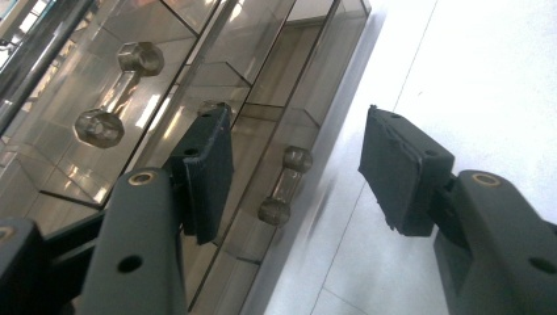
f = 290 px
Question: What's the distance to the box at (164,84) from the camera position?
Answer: 0.099 metres

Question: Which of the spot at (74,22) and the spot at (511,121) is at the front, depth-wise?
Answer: the spot at (74,22)

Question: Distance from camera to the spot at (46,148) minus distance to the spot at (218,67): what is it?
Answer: -0.037 metres

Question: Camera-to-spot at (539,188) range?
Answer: 0.090 metres

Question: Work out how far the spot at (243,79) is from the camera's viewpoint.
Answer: 0.126 metres

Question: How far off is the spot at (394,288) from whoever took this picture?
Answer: 0.101 metres

